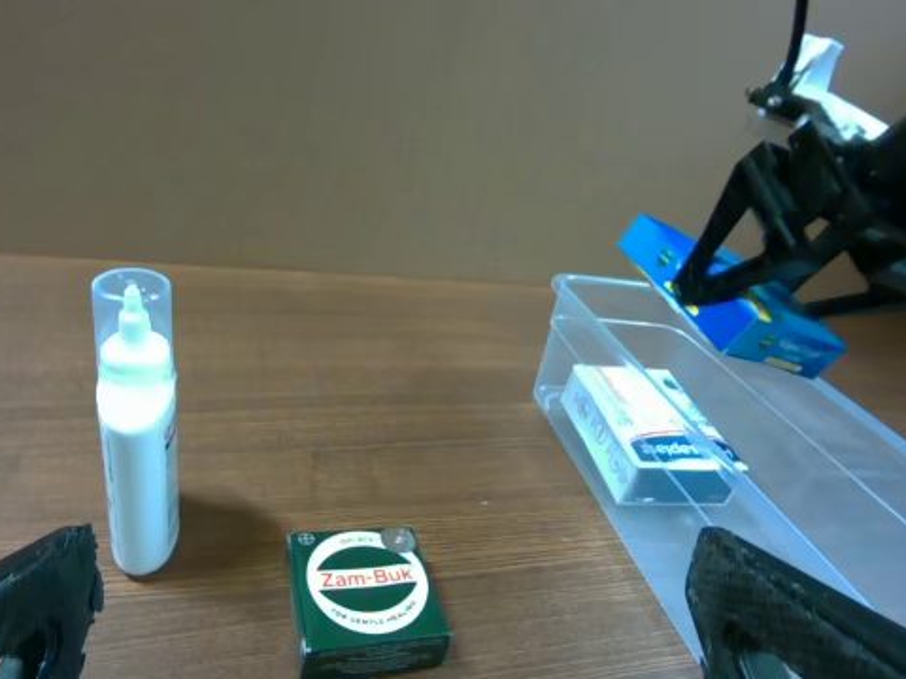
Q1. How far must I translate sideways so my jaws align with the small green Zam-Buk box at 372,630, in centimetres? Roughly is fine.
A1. left: 1cm

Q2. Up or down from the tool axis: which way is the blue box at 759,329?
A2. down

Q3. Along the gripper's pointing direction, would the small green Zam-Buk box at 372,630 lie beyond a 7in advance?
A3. no

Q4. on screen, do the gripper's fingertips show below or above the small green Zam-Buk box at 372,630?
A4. above

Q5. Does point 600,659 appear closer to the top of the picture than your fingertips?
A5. no

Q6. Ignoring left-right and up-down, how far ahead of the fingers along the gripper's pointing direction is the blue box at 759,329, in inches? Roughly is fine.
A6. around 8in

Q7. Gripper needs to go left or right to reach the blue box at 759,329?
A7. right

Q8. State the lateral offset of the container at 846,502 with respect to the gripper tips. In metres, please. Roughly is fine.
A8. right: 0.26m

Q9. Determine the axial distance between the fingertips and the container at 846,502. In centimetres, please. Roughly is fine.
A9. around 20cm

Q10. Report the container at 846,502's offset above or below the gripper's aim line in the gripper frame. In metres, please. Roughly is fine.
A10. down: 0.17m

